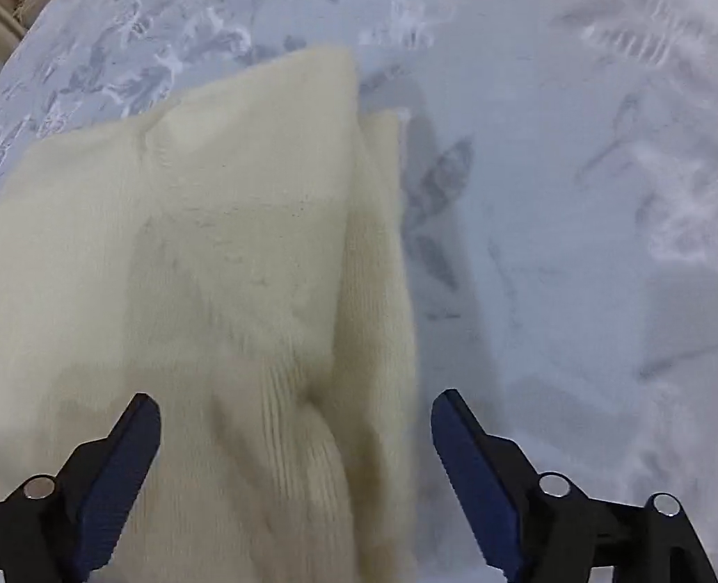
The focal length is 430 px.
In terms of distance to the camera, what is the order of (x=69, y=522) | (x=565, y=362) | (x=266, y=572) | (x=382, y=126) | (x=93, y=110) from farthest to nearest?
(x=93, y=110) → (x=382, y=126) → (x=565, y=362) → (x=266, y=572) → (x=69, y=522)

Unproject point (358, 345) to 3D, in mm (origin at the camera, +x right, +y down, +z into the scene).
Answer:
(0, 19, 155)

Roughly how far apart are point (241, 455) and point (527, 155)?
18.2cm

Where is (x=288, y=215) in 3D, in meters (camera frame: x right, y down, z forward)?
(-0.027, -0.029, 0.163)

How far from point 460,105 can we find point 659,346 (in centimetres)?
15.6

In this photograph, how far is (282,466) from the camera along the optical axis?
5.21 inches

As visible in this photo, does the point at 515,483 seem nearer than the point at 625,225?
Yes

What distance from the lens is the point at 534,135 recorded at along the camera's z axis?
0.20m

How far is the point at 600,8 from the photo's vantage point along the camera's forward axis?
22.0cm

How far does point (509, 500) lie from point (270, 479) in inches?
3.36

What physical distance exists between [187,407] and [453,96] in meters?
0.20

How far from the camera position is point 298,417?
5.46 inches

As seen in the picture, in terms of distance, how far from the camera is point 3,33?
1048 mm

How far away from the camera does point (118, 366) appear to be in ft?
0.51

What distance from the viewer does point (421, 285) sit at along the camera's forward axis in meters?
0.18

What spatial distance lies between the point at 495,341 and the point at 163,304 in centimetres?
13.4

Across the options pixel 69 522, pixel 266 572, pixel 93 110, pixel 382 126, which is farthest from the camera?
pixel 93 110

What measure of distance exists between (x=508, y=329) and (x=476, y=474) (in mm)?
88

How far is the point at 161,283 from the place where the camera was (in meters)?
0.16

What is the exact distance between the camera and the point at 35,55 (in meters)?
0.52

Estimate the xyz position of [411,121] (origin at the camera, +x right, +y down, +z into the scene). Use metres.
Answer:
(0.030, -0.091, 0.219)

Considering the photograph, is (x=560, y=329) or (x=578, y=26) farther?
(x=578, y=26)
